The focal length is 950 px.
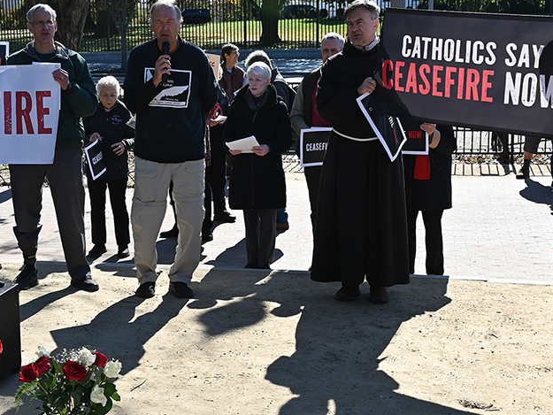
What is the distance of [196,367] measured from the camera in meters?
5.55

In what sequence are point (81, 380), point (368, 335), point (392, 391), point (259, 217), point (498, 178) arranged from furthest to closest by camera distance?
1. point (498, 178)
2. point (259, 217)
3. point (368, 335)
4. point (392, 391)
5. point (81, 380)

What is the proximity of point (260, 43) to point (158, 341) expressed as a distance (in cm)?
2745

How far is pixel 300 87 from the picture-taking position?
312 inches

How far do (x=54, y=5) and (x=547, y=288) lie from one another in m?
6.84

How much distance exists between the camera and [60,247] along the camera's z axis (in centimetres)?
900

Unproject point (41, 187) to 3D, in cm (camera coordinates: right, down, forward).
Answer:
(-182, -16, 724)

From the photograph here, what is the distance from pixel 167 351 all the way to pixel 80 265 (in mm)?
1705

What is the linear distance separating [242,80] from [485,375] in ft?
17.0

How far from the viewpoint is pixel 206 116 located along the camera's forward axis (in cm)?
703

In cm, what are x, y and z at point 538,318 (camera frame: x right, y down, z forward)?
(176, 75, 651)

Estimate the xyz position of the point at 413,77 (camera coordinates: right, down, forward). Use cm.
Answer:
(91, -86, 639)

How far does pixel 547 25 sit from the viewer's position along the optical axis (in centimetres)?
601

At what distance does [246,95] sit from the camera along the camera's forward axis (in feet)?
26.4

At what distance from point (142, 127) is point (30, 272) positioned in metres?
1.49

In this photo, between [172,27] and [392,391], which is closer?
[392,391]

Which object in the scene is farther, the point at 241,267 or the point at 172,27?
the point at 241,267

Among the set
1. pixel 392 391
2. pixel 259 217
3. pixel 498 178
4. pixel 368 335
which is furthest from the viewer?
pixel 498 178

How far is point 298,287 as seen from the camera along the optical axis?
7.39 meters

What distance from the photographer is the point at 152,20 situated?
6735 mm

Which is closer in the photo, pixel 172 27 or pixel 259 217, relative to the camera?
pixel 172 27

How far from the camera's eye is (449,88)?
6313 millimetres

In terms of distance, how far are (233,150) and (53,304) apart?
2.03 m
